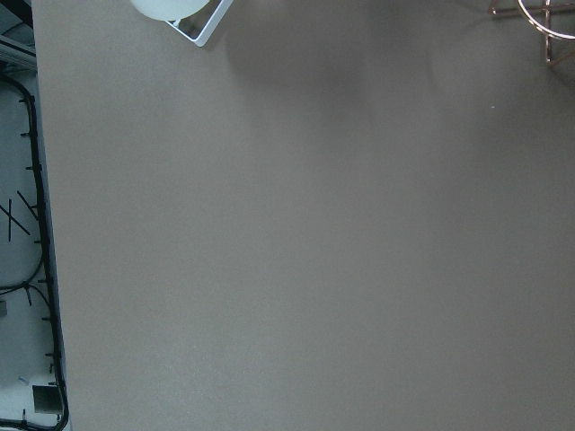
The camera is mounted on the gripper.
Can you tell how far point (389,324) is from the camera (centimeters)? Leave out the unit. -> 36.6
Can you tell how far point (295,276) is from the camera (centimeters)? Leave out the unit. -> 37.9
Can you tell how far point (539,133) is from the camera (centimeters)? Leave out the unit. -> 33.0
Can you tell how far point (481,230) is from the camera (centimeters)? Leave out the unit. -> 34.5
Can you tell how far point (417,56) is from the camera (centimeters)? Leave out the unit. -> 34.4
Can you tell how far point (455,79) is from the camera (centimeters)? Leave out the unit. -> 34.0
